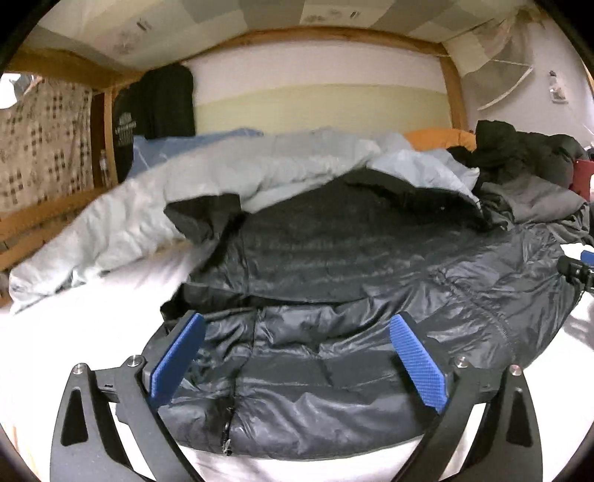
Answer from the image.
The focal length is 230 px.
<question>Locate the pale grey duvet and estimate the distance from the camera (centimeters).</question>
<answer>(149,208), 54.3 centimeters</answer>
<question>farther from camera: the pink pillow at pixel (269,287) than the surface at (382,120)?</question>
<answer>I can't answer that: there isn't a pink pillow in the photo.</answer>
<question>Which is at less depth: the surface at (218,68) or the surface at (211,248)?</question>
<answer>The surface at (211,248).</answer>
<question>How far is it from the surface at (305,285) over to the surface at (265,67) in centimeters?</question>
<answer>I'd say 111.1 centimeters.</answer>
